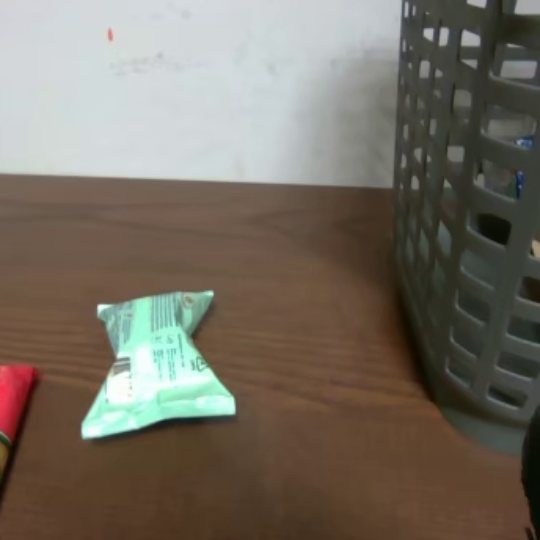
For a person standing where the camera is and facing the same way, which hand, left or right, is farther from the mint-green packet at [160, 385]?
right
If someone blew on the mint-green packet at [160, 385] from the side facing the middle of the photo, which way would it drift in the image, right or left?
left
